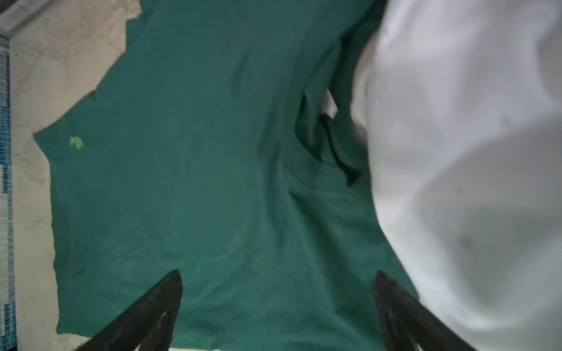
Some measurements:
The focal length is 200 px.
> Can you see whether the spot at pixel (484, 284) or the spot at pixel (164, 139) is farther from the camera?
The spot at pixel (164, 139)
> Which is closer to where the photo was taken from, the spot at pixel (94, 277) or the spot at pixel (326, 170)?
The spot at pixel (326, 170)
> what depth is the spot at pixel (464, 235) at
Approx. 0.111 m
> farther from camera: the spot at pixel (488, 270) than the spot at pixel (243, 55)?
No
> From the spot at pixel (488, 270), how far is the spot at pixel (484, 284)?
Approx. 0.009 m
